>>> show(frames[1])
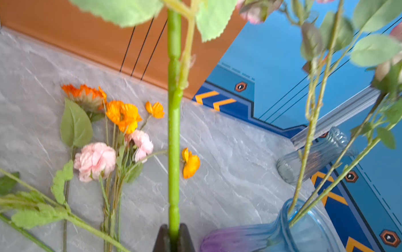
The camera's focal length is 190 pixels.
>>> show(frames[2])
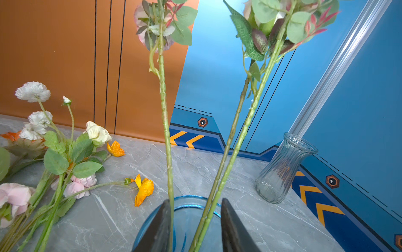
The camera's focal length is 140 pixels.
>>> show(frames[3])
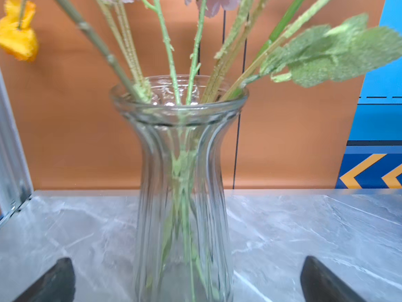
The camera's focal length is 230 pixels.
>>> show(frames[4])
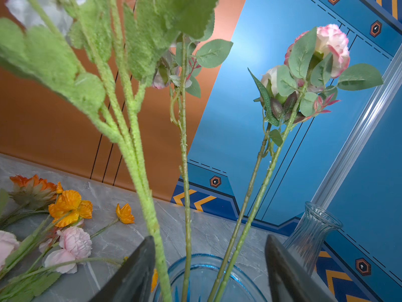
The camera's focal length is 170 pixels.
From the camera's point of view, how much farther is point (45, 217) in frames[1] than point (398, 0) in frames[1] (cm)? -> 3.5 cm
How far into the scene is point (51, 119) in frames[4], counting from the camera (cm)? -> 52.7 cm
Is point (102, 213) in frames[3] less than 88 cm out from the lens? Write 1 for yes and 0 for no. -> 1
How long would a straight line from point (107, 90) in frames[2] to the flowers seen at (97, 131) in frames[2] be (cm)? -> 16.4 cm
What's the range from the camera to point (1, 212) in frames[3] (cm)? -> 40.5 cm
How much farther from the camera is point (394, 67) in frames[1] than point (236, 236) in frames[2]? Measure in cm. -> 20.7 cm
